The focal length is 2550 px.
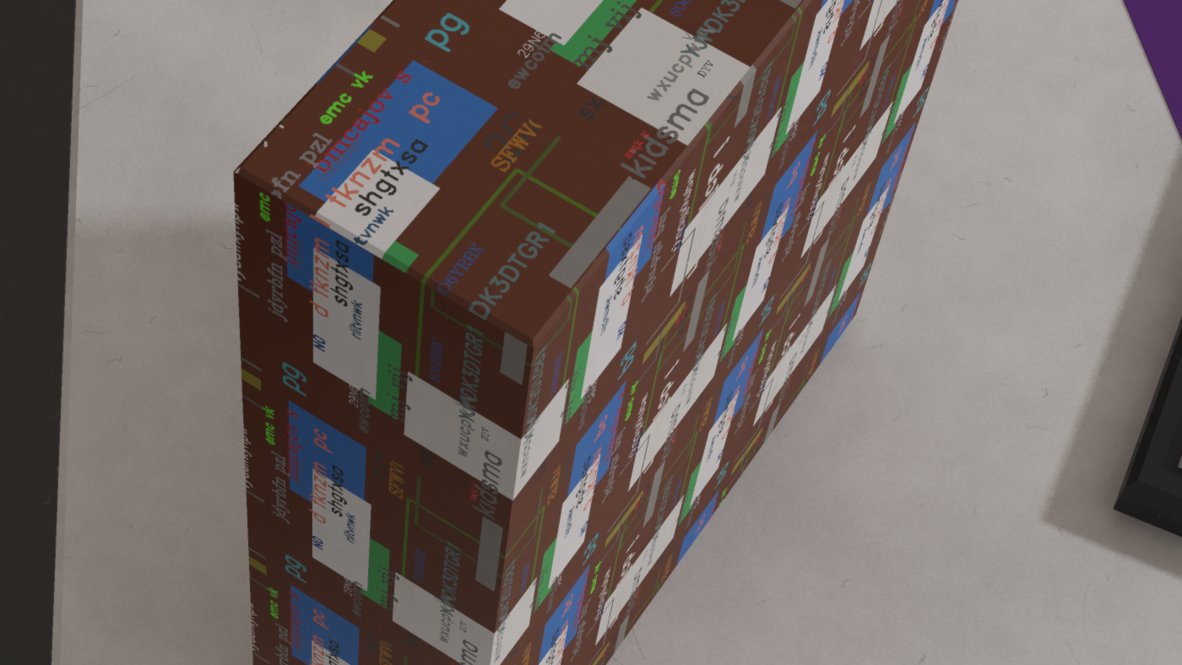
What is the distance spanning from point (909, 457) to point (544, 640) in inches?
5.63

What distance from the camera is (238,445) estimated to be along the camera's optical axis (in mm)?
580

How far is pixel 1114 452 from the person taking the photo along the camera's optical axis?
0.601 meters

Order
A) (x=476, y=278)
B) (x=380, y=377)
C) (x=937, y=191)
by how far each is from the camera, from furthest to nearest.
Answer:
(x=937, y=191)
(x=380, y=377)
(x=476, y=278)

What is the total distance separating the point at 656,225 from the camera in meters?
0.390

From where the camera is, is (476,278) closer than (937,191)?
Yes

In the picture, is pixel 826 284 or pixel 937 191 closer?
pixel 826 284

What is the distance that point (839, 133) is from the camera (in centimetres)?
48.0

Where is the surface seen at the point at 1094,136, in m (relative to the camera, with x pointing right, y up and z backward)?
(0.129, 0.050, -0.653)

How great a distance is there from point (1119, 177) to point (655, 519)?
19.2 cm

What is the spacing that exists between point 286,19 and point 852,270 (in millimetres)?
168

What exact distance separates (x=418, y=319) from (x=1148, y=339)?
0.959ft

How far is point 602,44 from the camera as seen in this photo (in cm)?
39.4

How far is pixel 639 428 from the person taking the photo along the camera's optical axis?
458mm

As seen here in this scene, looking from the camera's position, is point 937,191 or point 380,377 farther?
point 937,191

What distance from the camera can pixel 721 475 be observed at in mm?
563

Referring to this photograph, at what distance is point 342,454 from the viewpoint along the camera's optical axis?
0.423 meters

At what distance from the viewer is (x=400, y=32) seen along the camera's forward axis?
1.285ft

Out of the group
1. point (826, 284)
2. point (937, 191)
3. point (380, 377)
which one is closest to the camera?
point (380, 377)

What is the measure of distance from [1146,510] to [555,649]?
162 millimetres

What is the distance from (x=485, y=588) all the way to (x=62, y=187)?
1.037 meters

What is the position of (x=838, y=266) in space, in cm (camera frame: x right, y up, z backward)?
(5.4, 1.4, -55.7)

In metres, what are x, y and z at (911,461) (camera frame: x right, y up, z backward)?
(0.075, -0.030, -0.595)
